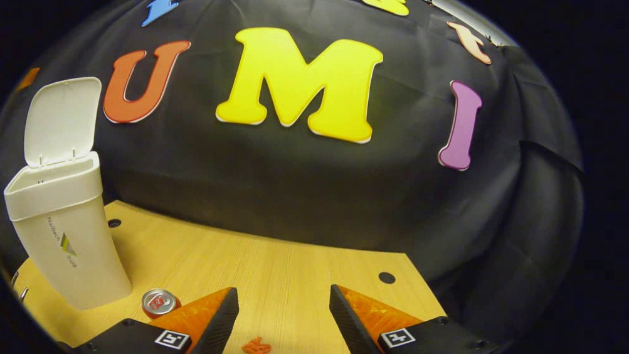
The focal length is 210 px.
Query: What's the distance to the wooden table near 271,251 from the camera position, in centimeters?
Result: 51.5 centimeters.
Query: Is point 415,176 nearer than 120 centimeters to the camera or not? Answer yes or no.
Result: yes
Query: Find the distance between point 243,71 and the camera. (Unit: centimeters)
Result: It's roughly 37.8 centimeters from the lens.
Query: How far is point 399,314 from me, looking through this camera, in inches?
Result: Its depth is about 3.2 inches.
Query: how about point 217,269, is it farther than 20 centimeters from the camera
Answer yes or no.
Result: yes
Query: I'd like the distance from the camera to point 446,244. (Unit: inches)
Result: 23.7 inches, roughly.
